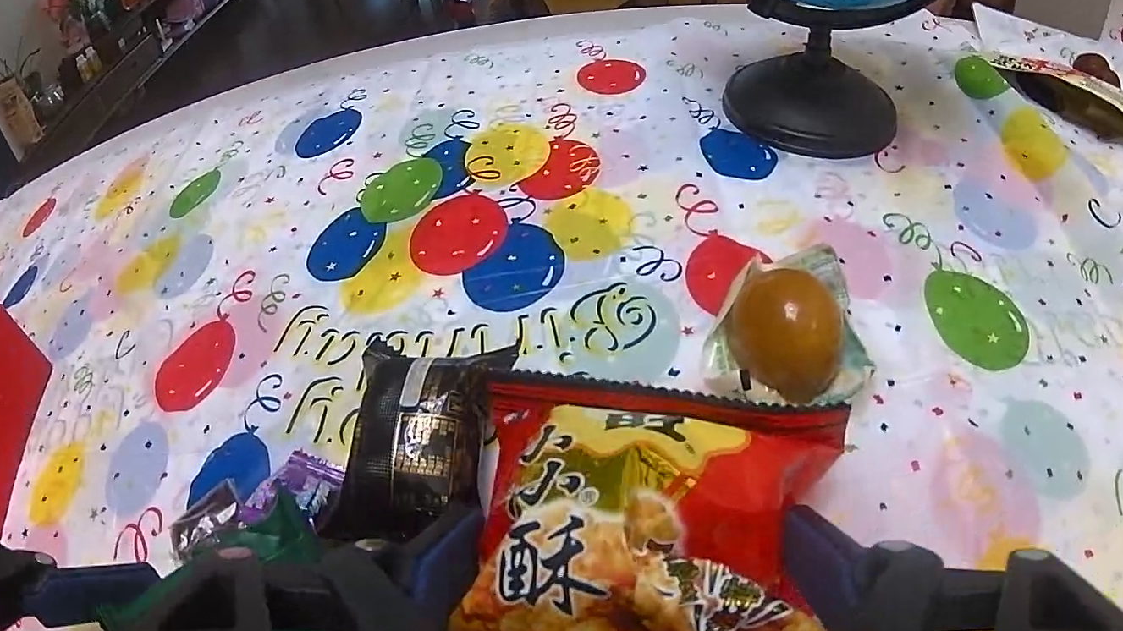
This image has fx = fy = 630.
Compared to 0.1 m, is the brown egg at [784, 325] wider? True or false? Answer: false
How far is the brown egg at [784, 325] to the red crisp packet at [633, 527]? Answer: approximately 0.102 m
